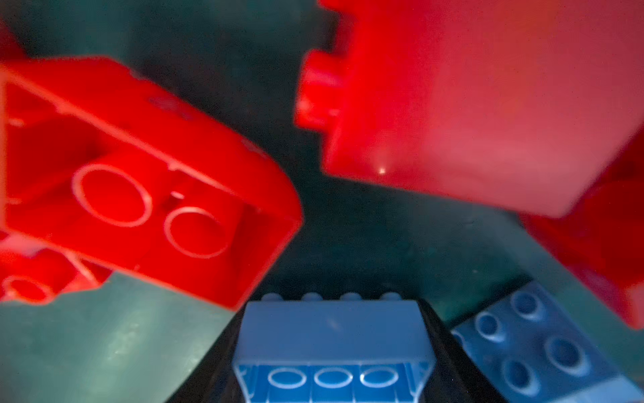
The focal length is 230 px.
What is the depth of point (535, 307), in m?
0.083
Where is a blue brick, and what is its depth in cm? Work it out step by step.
Pixel: (347, 351)
Endpoints: (236, 348), (431, 348)
Span in pixels = 431 - 236 = 195 px
Actual span ~ 6.2 cm
Depth = focal length * actual span / span in pixels = 230 * 6.2 / 195 = 7.3 cm
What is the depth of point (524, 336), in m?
0.082
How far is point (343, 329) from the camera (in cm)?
7.4
